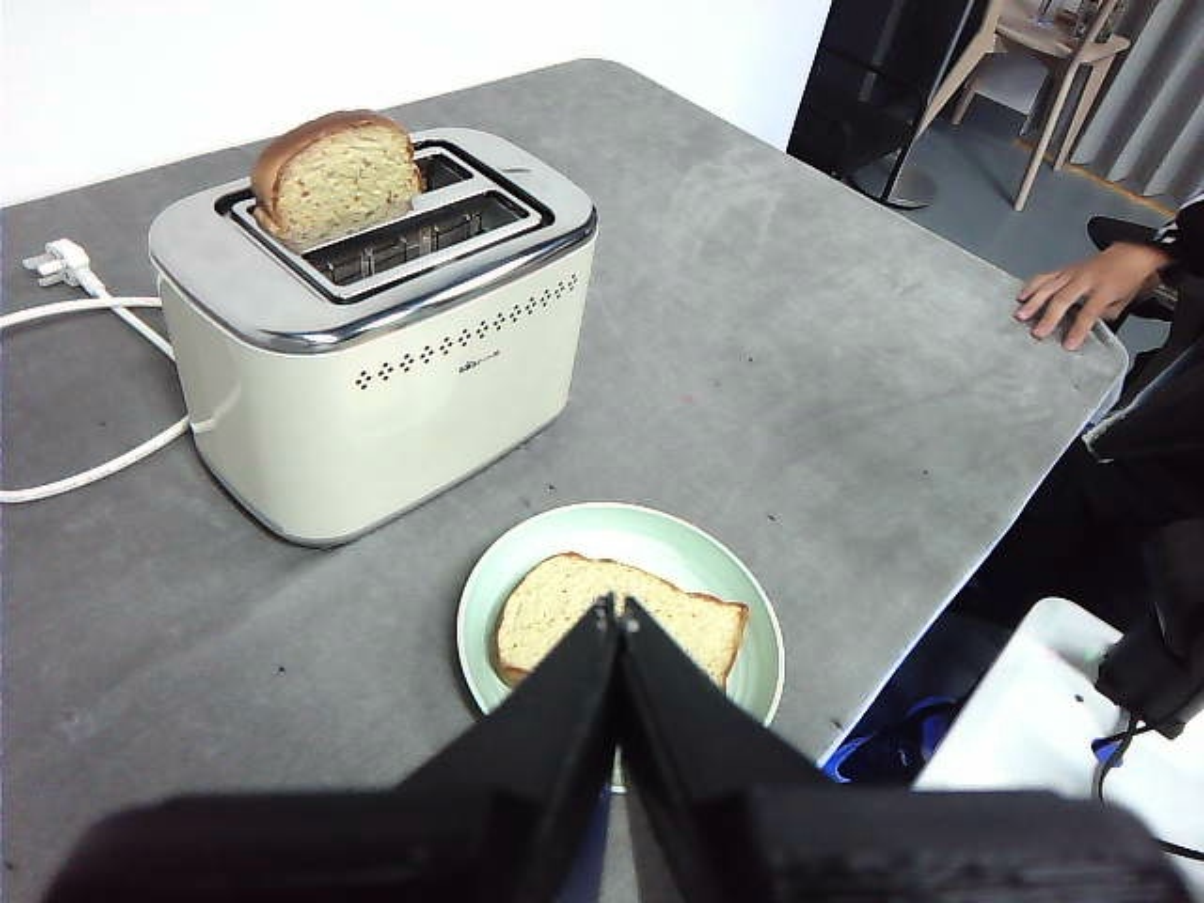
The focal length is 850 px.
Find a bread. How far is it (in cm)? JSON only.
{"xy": [341, 174], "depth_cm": 48.8}
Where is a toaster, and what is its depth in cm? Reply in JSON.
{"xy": [362, 367], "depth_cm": 44.3}
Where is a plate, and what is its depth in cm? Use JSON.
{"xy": [653, 540], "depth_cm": 58.7}
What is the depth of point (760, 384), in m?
0.739
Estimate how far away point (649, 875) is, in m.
0.098
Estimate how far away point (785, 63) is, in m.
1.595
